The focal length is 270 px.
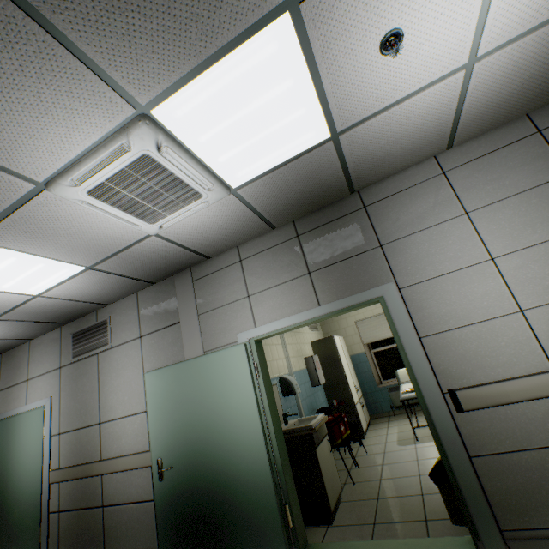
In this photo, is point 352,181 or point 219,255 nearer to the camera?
point 352,181

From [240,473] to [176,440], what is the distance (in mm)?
850

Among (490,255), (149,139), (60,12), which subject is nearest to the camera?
(60,12)

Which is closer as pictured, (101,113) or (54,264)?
(101,113)

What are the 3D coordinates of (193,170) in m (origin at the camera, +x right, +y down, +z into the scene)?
(-0.63, -0.81, 2.14)

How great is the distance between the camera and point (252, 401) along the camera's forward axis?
297 cm

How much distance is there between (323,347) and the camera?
6.25 metres

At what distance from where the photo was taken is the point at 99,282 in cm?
359

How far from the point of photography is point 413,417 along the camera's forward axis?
6141mm

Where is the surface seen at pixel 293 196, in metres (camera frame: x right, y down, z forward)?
(0.20, -0.82, 2.88)

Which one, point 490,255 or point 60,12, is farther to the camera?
point 490,255

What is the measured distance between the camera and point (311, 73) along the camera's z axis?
1.72m

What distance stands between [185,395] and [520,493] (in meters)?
3.14

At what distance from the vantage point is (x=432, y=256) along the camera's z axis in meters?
2.66

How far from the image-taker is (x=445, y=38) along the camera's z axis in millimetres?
1711

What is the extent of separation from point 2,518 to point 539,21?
28.0 feet

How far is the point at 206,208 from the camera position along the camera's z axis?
2.70 metres

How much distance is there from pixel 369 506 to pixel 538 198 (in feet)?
11.9

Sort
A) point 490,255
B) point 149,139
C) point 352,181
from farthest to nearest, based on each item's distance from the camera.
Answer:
point 352,181, point 490,255, point 149,139

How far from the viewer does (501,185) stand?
2.55 m

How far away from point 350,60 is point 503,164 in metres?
1.93

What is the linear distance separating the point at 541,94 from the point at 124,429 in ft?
19.3

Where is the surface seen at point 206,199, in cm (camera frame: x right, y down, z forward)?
(-62, -68, 249)
